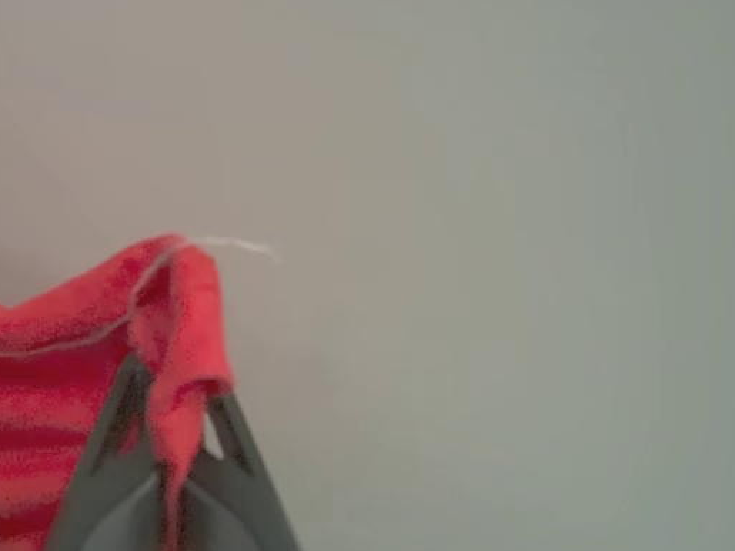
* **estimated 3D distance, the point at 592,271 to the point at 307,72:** 11.3 centimeters
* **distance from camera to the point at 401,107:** 24.2 centimeters
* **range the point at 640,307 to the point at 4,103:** 24.6 centimeters
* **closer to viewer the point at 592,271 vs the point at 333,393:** The point at 592,271
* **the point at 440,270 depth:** 26.8 centimeters
